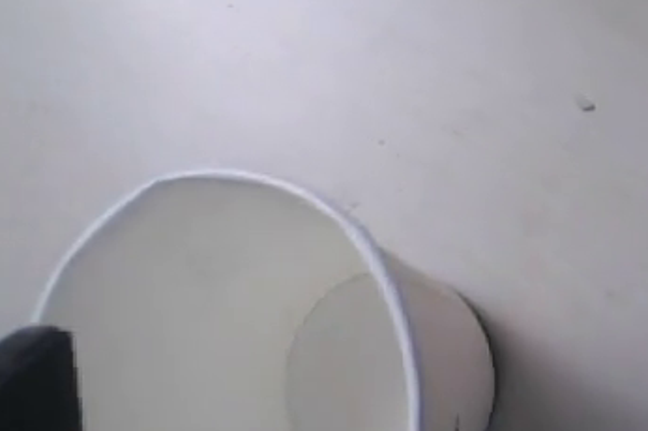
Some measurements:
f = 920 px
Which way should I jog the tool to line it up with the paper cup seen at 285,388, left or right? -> Left
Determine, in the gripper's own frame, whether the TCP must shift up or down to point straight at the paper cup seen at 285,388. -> Down
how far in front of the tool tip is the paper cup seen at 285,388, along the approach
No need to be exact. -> 4 in
